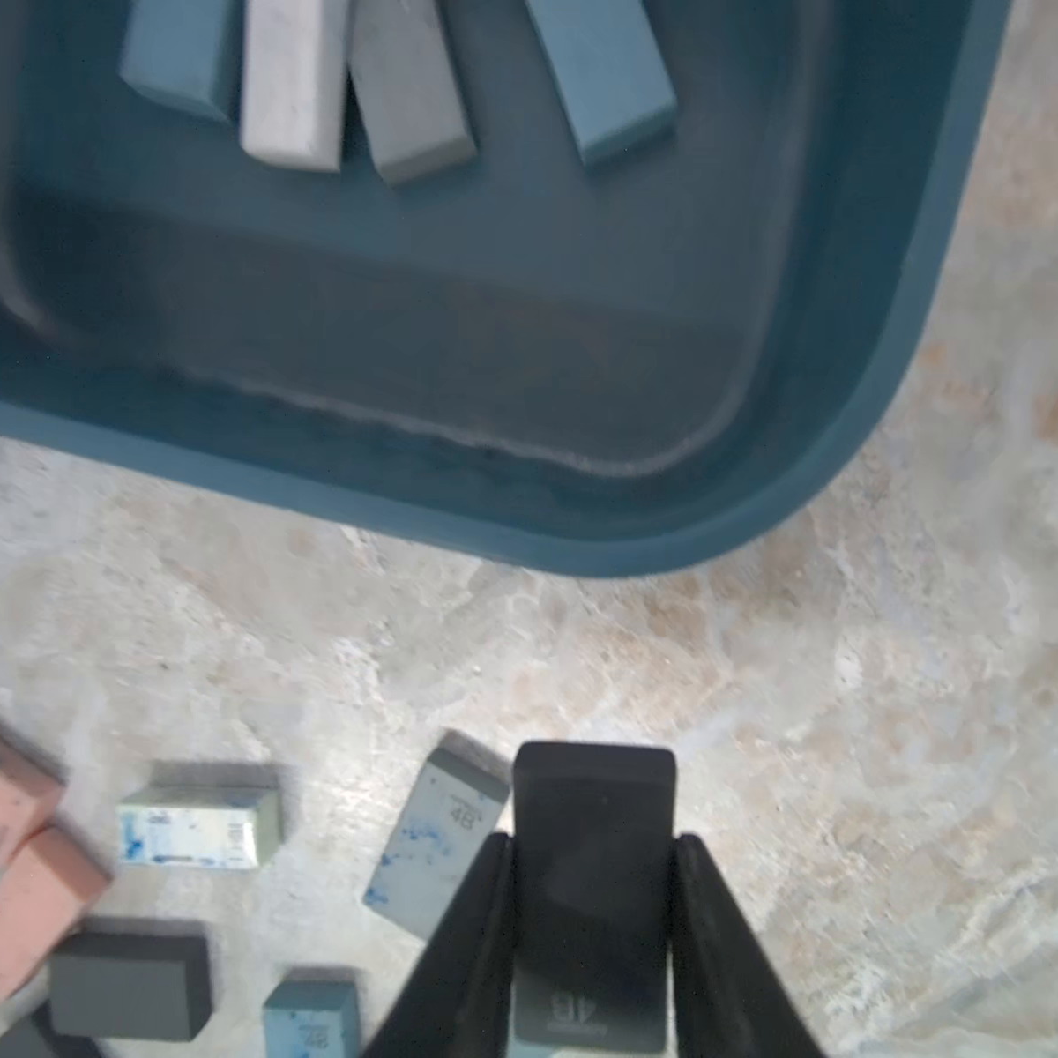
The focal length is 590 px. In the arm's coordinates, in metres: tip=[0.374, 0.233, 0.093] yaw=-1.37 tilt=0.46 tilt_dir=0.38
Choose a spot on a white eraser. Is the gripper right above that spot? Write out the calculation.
White eraser: at (286, 112)
Going straight down, the gripper lands at: (603, 868)
Offset right in the image ≈ -0.081 m
Offset up in the image ≈ 0.144 m
Image right, in the arm's axes = (cos(yaw), sin(yaw)) = (cos(-1.37), sin(-1.37)) = (0.199, -0.980)
Image up, in the arm's axes = (-sin(yaw), cos(yaw)) = (0.980, 0.199)
Move = offset right * image right + offset up * image up = -0.081 * (0.199, -0.980) + 0.144 * (0.980, 0.199) = (0.125, 0.108) m
Goal = tip + move = (0.374, 0.233) + (0.125, 0.108) = (0.499, 0.341) m
Distance to move = sqrt(0.125^2 + 0.108^2) = 0.165 m
Lined up (within 0.02 m)? 0.165 >= 0.02, so no
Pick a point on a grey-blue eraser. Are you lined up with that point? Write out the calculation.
Grey-blue eraser: at (598, 34)
Going straight down, the gripper lands at: (603, 868)
Offset right in the image ≈ -0.006 m
Offset up in the image ≈ 0.159 m
Image right, in the arm's axes = (cos(yaw), sin(yaw)) = (cos(-1.37), sin(-1.37)) = (0.199, -0.980)
Image up, in the arm's axes = (-sin(yaw), cos(yaw)) = (0.980, 0.199)
Move = offset right * image right + offset up * image up = -0.006 * (0.199, -0.980) + 0.159 * (0.980, 0.199) = (0.155, 0.038) m
Goal = tip + move = (0.374, 0.233) + (0.155, 0.038) = (0.529, 0.271) m
Distance to move = sqrt(0.155^2 + 0.038^2) = 0.160 m
Lined up (within 0.02 m)? 0.160 >= 0.02, so no
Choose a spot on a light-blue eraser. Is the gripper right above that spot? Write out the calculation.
Light-blue eraser: at (310, 1019)
Going straight down, the gripper lands at: (603, 868)
Offset right in the image ≈ -0.090 m
Offset up in the image ≈ -0.081 m
Image right, in the arm's axes = (cos(yaw), sin(yaw)) = (cos(-1.37), sin(-1.37)) = (0.199, -0.980)
Image up, in the arm's axes = (-sin(yaw), cos(yaw)) = (0.980, 0.199)
Move = offset right * image right + offset up * image up = -0.090 * (0.199, -0.980) + (-0.081) * (0.980, 0.199) = (-0.097, 0.072) m
Goal = tip + move = (0.374, 0.233) + (-0.097, 0.072) = (0.277, 0.305) m
Distance to move = sqrt((-0.097)^2 + 0.072^2) = 0.121 m
Lined up (within 0.02 m)? 0.121 >= 0.02, so no
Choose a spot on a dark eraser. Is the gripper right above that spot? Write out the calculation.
Dark eraser: at (128, 986)
Going straight down, the gripper lands at: (603, 868)
Offset right in the image ≈ -0.146 m
Offset up in the image ≈ -0.075 m
Image right, in the arm's axes = (cos(yaw), sin(yaw)) = (cos(-1.37), sin(-1.37)) = (0.199, -0.980)
Image up, in the arm's axes = (-sin(yaw), cos(yaw)) = (0.980, 0.199)
Move = offset right * image right + offset up * image up = -0.146 * (0.199, -0.980) + (-0.075) * (0.980, 0.199) = (-0.103, 0.128) m
Goal = tip + move = (0.374, 0.233) + (-0.103, 0.128) = (0.271, 0.361) m
Distance to move = sqrt((-0.103)^2 + 0.128^2) = 0.164 m
Lined up (within 0.02 m)? 0.164 >= 0.02, so no
